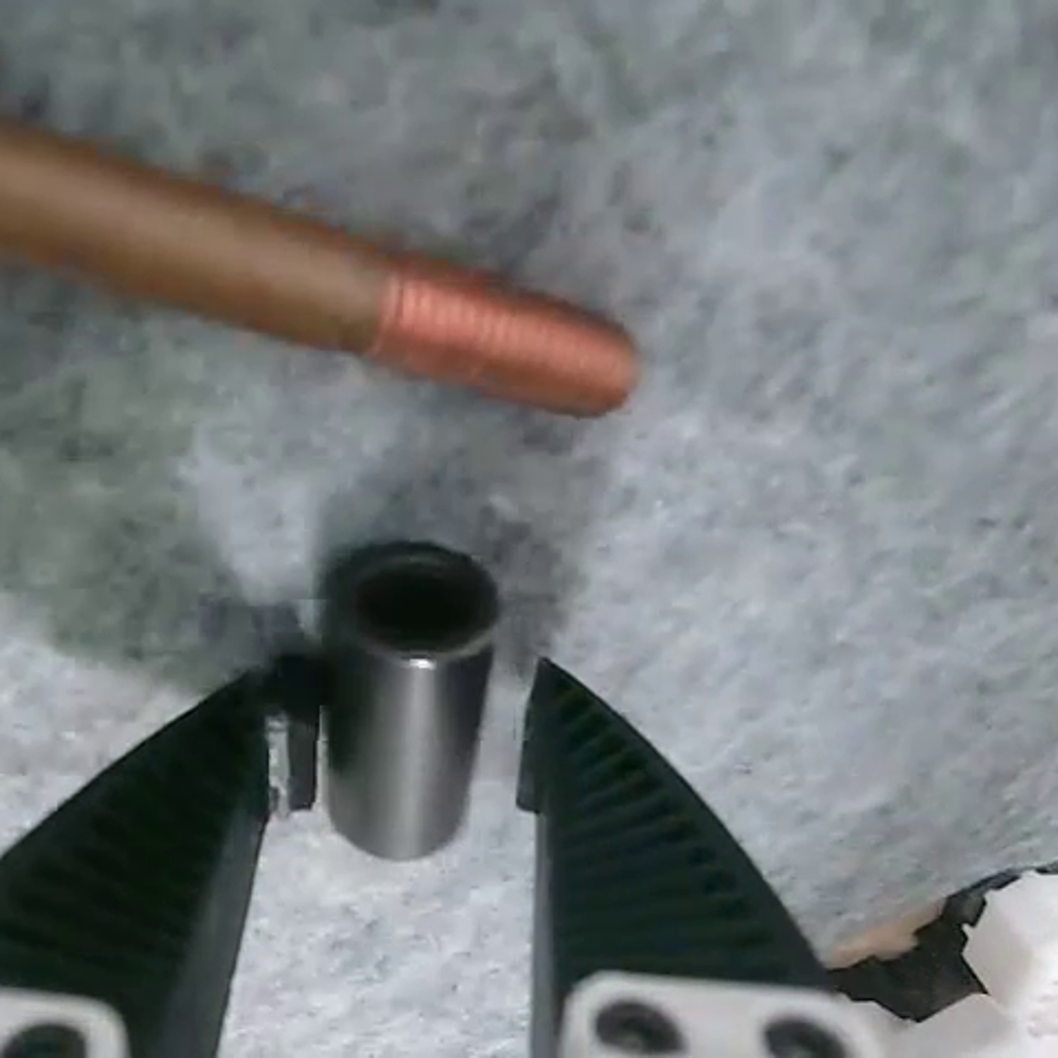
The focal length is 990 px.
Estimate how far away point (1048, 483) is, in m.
0.13
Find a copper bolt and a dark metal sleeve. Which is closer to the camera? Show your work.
Copper bolt: at (155, 234), depth: about 7.6 cm
Dark metal sleeve: at (411, 706), depth: about 9.8 cm
Compare the depths: 7.6 < 9.8
Closer: copper bolt
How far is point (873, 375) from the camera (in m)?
0.11
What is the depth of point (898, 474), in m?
0.12
